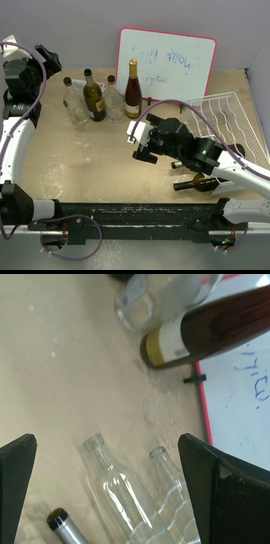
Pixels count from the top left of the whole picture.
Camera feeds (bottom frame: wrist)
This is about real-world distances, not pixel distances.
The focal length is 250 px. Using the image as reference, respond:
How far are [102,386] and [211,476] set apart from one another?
0.311 metres

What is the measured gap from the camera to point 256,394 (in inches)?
18.08

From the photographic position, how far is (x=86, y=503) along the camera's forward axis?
0.373 m

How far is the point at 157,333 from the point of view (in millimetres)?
396

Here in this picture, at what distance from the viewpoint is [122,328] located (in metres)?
0.424

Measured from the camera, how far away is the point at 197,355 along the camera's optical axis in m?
0.361

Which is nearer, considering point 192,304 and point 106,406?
point 192,304

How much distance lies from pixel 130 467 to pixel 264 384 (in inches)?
10.89

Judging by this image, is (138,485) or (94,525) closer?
(94,525)

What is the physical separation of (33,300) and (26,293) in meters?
0.013

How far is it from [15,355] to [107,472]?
226 mm

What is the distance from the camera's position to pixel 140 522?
42.1 cm

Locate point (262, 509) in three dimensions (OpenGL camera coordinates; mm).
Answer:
(36, -29, -72)

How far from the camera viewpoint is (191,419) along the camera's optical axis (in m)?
0.504

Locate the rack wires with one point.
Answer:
(166, 500)

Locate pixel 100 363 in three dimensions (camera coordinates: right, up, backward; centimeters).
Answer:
(-5.7, 7.4, -39.8)

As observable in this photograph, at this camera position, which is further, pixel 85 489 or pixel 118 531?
pixel 118 531

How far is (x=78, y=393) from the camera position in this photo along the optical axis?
1.230 feet
